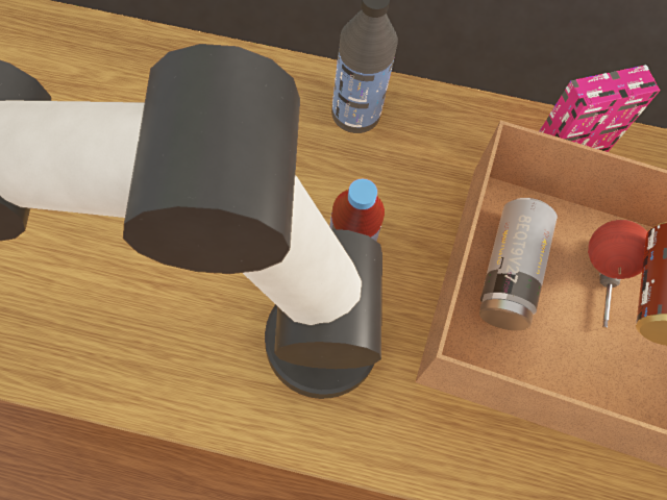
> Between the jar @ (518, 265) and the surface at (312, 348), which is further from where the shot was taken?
The jar @ (518, 265).
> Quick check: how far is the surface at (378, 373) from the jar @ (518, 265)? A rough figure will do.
~20 cm.
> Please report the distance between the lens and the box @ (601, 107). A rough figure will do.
~79 cm.
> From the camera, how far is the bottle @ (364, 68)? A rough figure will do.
~81 cm.
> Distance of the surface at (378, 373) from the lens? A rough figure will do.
~82 cm.
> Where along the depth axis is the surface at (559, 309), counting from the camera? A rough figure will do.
~86 cm.
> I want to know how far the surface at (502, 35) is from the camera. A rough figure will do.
~120 cm.
